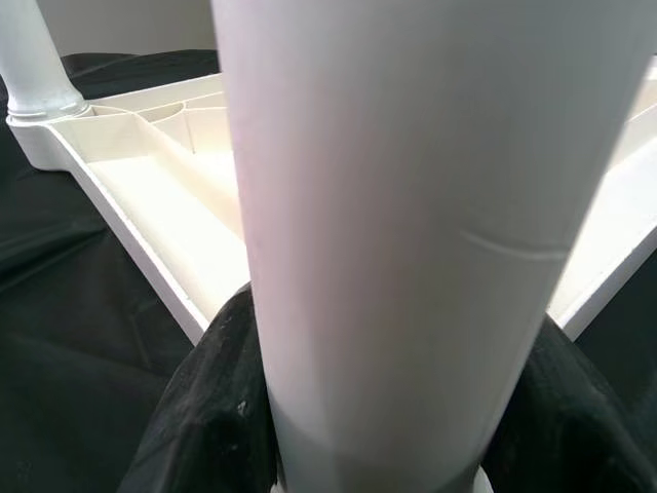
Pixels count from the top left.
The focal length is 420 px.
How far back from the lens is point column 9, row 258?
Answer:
20.3 centimeters
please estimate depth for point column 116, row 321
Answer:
16.9 centimeters
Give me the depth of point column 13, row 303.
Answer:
18.0 centimeters
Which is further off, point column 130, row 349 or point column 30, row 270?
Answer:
Point column 30, row 270
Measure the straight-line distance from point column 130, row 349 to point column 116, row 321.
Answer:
2.0 centimeters
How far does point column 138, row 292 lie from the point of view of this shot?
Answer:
18.3 centimeters
